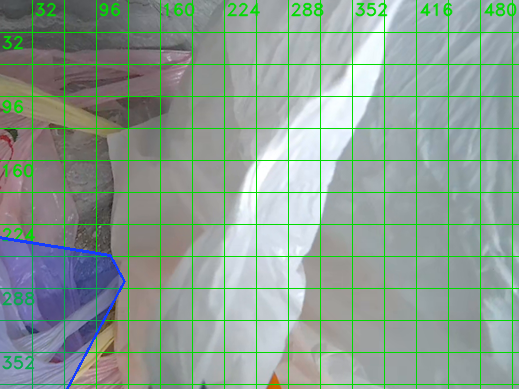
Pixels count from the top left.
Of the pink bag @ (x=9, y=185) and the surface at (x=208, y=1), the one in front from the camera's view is the pink bag @ (x=9, y=185).
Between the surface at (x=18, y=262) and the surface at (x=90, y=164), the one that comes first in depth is the surface at (x=18, y=262).
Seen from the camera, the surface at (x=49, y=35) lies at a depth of 31.6 cm.
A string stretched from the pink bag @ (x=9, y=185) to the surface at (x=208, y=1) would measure 24.9 cm.
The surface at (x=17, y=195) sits 27.9 cm from the camera.
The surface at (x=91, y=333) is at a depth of 29.0 cm.
